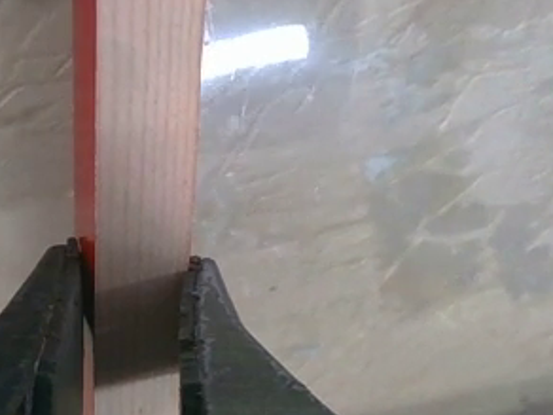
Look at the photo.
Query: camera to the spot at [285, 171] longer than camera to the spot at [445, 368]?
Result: Nope
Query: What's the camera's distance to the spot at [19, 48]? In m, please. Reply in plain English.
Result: The distance between the lens and the spot at [19, 48] is 0.142 meters.
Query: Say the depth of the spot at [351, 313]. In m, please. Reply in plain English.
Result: The distance between the lens and the spot at [351, 313] is 0.214 meters.
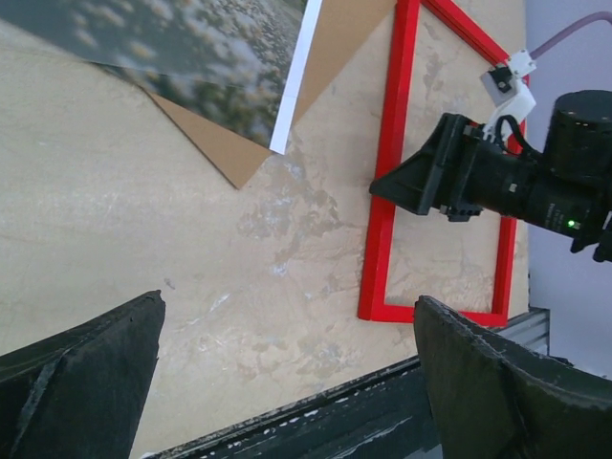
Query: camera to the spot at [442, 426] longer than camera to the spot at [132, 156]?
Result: Nope
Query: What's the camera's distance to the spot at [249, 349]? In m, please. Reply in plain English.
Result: The distance between the lens and the spot at [249, 349] is 0.391 meters.
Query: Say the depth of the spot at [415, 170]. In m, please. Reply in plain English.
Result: The distance between the lens and the spot at [415, 170] is 0.419 meters.
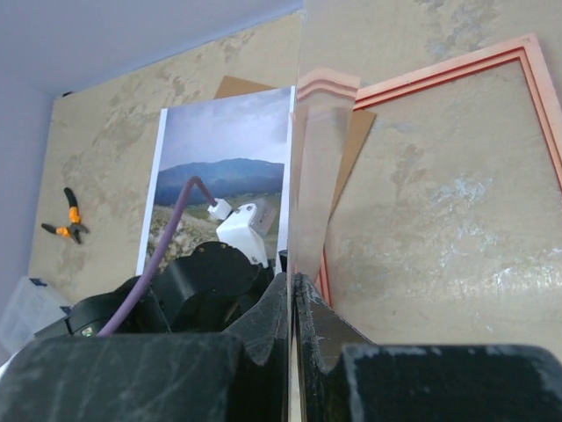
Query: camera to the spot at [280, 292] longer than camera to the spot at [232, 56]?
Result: Nope
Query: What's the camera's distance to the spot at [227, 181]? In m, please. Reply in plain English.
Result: The distance between the lens and the spot at [227, 181] is 0.640 meters.
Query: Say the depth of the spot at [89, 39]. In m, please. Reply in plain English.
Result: The distance between the lens and the spot at [89, 39] is 0.754 meters.
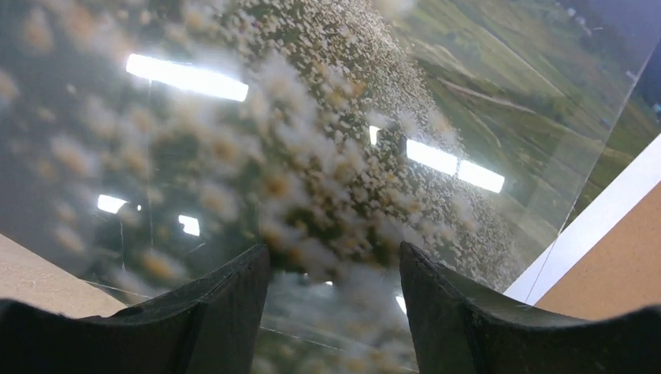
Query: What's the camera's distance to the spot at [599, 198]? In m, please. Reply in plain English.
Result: The distance between the lens and the spot at [599, 198] is 0.146 meters.
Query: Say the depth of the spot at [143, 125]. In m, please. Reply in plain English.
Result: The distance between the lens and the spot at [143, 125] is 0.138 meters.
